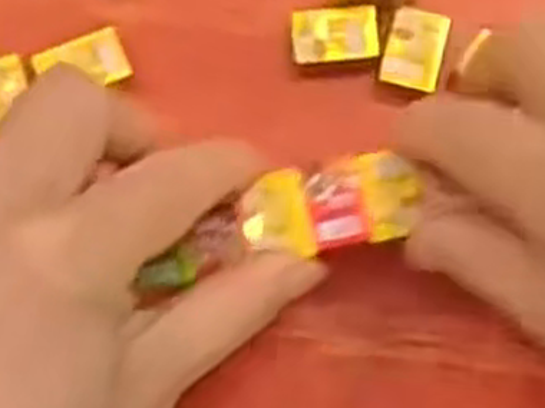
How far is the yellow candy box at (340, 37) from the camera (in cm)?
31.5
